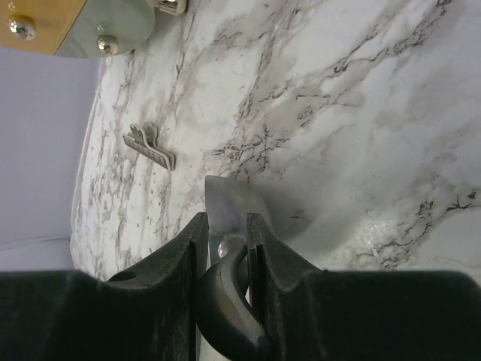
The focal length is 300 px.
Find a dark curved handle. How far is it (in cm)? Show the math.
Pixel: (228, 323)
Opposite edges: (195, 316), (247, 302)
Span in pixels = √((247 − 195)² + (316 − 302)²) = 54 px
Physical span ≈ 1.6 cm
Distance = focal length × physical span ÷ span in pixels = 300 × 1.6 ÷ 54 = 8.9 cm
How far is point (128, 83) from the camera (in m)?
0.449
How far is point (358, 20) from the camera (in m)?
0.171
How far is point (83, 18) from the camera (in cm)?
28.0
